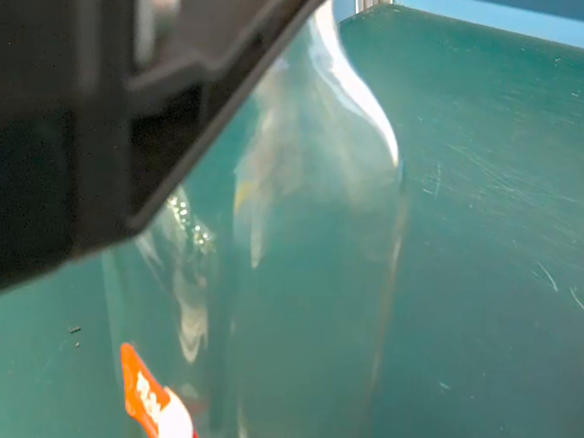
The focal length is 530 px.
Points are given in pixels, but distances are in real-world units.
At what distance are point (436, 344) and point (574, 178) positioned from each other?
170 millimetres

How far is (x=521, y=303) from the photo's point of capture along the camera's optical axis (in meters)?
0.324

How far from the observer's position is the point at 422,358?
0.302 metres

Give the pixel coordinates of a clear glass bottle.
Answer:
(312, 273)

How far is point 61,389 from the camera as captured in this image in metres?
0.299

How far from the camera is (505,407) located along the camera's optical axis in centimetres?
27.9

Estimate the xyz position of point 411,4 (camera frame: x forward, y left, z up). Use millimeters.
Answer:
(684, -140, 250)

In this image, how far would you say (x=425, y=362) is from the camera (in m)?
0.300

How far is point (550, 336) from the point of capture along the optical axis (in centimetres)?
30.7

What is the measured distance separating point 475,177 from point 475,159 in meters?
0.021

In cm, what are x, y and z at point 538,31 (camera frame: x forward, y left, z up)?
(57.5, -23.6, 17.6)

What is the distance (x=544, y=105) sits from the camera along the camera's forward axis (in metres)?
0.476

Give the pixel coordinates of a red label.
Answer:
(141, 391)

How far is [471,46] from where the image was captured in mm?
581
